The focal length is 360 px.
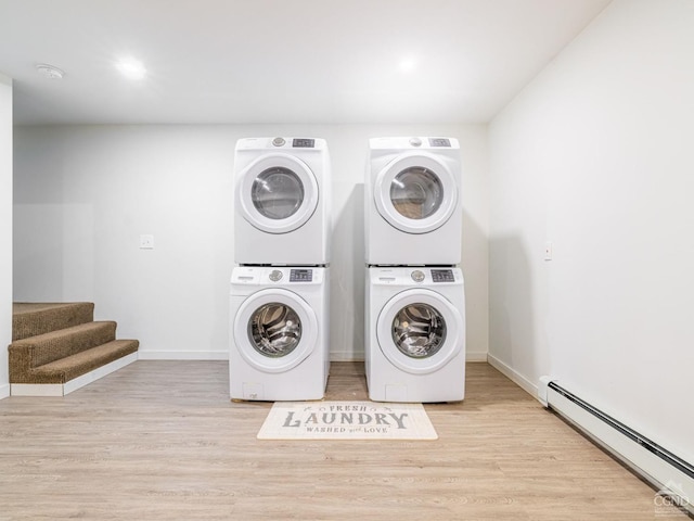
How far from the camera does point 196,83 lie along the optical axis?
2.57 meters

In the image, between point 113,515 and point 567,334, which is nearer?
point 113,515

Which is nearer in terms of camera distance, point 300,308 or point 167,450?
point 167,450

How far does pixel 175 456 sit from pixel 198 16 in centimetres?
221

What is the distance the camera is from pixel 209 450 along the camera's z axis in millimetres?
1784

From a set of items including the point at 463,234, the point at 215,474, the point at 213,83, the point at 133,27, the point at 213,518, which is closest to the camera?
the point at 213,518

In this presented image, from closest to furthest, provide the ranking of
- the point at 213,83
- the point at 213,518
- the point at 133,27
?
1. the point at 213,518
2. the point at 133,27
3. the point at 213,83

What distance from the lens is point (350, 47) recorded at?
6.97 ft

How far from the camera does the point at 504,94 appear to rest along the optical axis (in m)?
2.79

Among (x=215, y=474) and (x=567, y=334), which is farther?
(x=567, y=334)

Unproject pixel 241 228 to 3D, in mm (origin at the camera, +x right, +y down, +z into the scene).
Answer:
(-707, -214, 2402)

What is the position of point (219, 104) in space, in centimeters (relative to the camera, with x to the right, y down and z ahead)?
(-104, -127, 293)

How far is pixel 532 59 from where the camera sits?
2.28 m

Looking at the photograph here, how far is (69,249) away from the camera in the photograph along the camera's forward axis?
3.41m

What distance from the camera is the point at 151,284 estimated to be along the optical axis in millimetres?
3406

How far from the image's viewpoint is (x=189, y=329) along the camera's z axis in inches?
134

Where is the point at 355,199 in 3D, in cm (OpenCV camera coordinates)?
(8, -57, 337)

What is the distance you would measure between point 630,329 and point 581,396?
0.54 m

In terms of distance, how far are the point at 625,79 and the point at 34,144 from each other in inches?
182

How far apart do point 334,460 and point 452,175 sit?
70.6 inches

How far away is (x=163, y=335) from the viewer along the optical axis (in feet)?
11.2

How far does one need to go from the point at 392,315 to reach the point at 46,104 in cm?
327

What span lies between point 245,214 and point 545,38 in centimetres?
207
